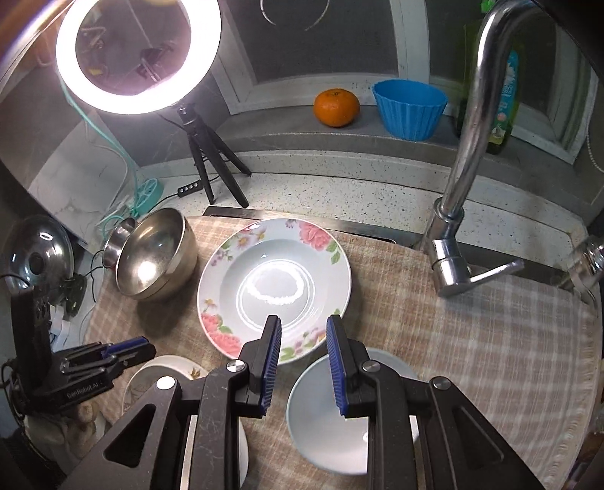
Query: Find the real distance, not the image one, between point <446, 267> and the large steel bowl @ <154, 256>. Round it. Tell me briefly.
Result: The estimated distance from the large steel bowl @ <154, 256> to point <446, 267> is 40 centimetres.
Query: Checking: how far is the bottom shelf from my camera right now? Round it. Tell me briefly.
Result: I can't find the bottom shelf in this picture.
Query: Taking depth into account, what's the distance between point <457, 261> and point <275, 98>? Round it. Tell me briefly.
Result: Taking depth into account, point <457, 261> and point <275, 98> are 45 centimetres apart.
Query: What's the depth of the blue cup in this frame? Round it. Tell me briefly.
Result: Looking through the camera, the blue cup is about 23 centimetres away.
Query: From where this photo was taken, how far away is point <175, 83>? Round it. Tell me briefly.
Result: Point <175, 83> has a depth from the camera of 20 centimetres.
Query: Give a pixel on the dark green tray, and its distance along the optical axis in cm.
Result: I don't see the dark green tray anywhere in the frame.
